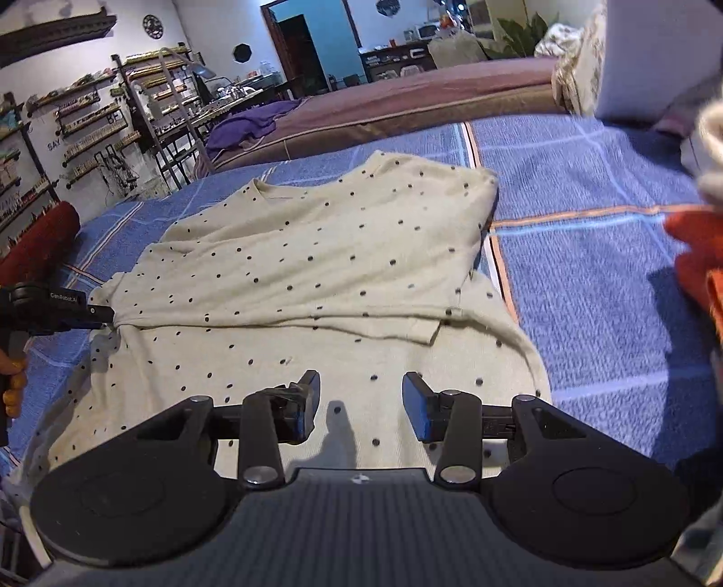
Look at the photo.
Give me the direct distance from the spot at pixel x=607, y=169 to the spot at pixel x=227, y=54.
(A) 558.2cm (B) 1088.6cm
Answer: A
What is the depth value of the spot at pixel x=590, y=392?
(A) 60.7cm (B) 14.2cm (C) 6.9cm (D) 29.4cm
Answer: B
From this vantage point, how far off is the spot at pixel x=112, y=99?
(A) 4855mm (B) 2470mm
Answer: B
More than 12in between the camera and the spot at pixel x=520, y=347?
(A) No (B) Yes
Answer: A
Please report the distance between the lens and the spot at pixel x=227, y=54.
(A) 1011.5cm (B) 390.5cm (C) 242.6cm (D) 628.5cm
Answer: B
